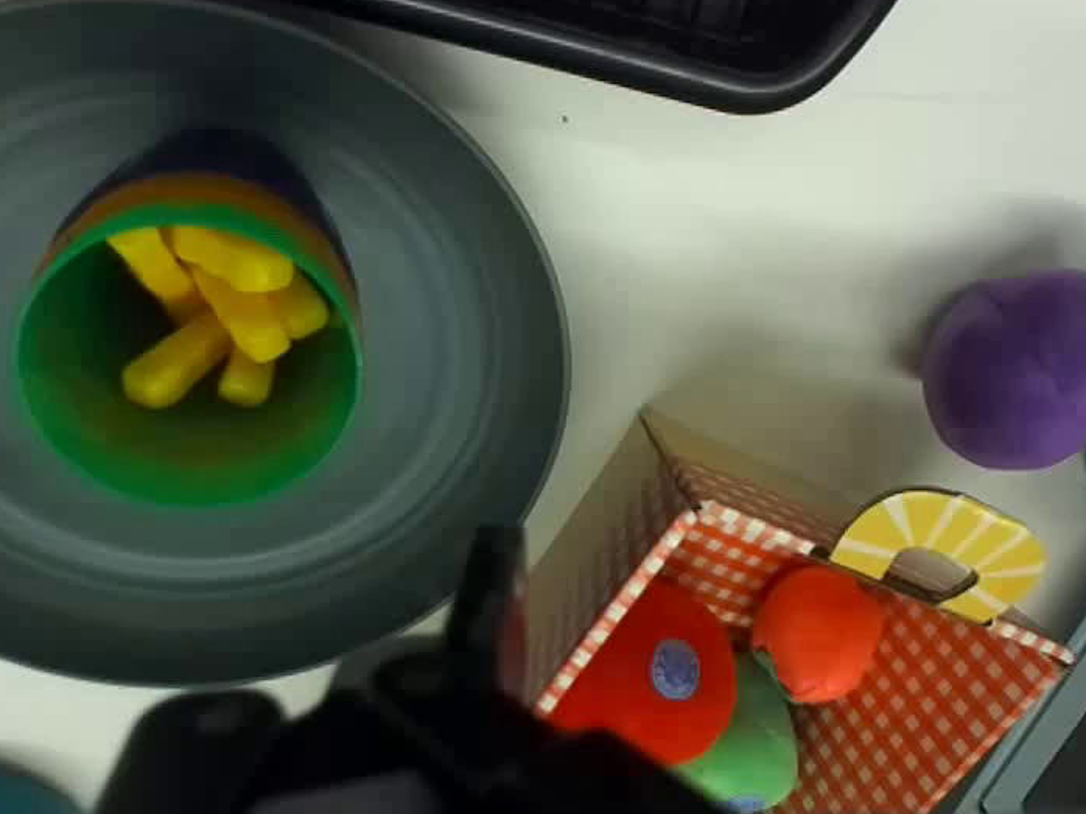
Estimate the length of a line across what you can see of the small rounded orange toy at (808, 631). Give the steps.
Physical size ≈ 5.1 cm
Edge pixels: (754, 614), (875, 654)
Size in pixels = √((875 − 754)² + (654 − 614)²) = 127 px
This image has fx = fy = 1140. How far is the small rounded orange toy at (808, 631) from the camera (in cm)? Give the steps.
Depth = focal length × physical size / size in pixels = 1140 × 5.1 / 127 = 45.8 cm
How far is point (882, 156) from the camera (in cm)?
40.6
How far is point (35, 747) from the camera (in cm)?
47.3
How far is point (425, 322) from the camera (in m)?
0.401
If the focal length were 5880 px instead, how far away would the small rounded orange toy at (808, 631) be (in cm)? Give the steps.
Depth = focal length × physical size / size in pixels = 5880 × 5.1 / 127 = 236.1 cm
